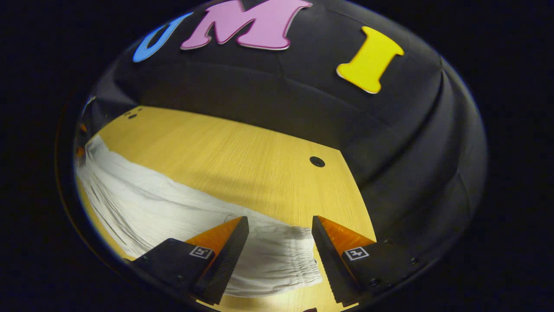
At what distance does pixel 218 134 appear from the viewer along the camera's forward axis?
0.391m

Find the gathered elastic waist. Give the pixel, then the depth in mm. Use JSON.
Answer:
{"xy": [290, 251], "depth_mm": 164}

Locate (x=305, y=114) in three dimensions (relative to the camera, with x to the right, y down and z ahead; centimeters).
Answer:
(9.2, -17.4, 43.7)

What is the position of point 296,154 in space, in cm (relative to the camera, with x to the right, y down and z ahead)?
(5.6, -1.9, 42.3)

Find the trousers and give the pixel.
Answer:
[152, 208]

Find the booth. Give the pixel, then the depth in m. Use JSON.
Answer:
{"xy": [389, 143], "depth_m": 0.421}

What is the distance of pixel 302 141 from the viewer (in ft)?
1.668

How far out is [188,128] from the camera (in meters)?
0.377

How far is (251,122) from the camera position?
48.4 cm

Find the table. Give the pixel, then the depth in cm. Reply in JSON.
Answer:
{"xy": [238, 151], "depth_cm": 35.2}

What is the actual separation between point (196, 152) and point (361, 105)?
0.523 meters

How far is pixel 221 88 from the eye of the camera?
0.374 m

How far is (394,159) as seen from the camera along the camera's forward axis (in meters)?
0.419

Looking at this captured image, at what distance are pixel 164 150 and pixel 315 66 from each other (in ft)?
1.597

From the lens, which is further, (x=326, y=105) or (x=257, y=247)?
(x=326, y=105)

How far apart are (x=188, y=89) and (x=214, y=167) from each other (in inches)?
14.70

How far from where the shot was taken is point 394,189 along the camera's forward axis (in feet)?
1.327

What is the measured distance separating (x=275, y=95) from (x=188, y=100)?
343 millimetres

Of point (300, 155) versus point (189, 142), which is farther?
point (300, 155)

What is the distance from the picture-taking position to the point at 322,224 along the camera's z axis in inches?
4.81
